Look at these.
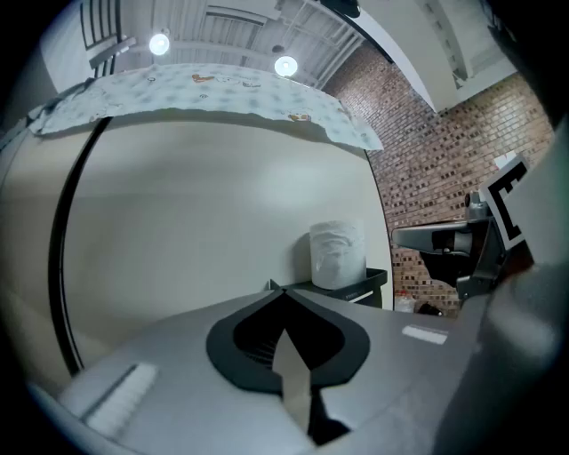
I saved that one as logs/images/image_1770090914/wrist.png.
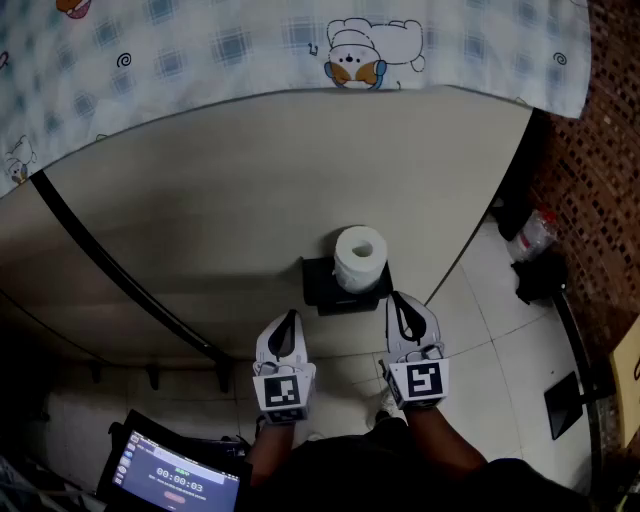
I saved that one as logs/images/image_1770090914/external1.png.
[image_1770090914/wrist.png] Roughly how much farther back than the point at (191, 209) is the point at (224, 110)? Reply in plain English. The point at (224, 110) is farther from the camera than the point at (191, 209) by 1.5 inches.
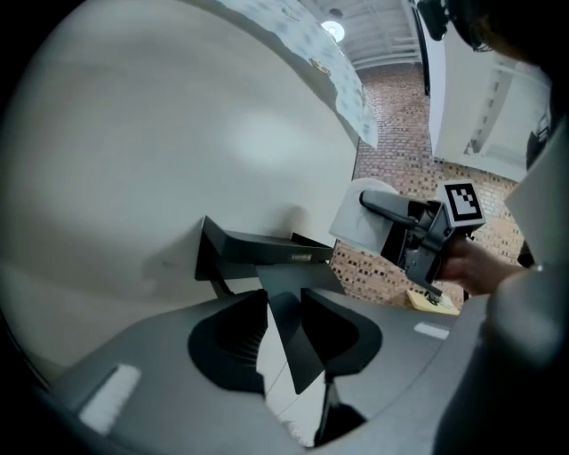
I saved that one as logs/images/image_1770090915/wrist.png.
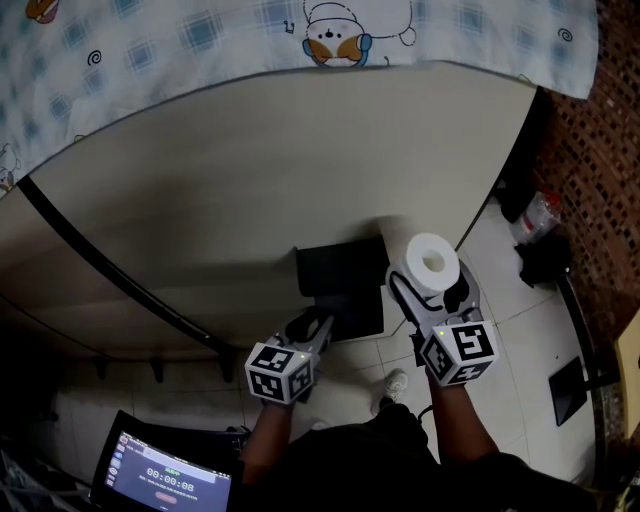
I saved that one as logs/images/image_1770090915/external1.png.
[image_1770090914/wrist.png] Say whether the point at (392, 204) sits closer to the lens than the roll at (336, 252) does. No
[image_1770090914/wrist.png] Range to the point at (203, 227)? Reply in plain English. The point at (203, 227) is at a depth of 7.9 inches.
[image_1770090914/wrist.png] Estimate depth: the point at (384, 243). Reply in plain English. The point at (384, 243) sits 14.1 inches from the camera.
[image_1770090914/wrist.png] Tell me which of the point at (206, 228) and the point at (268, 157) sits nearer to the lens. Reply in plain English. Between the point at (268, 157) and the point at (206, 228), the nearer to the camera turns out to be the point at (206, 228).
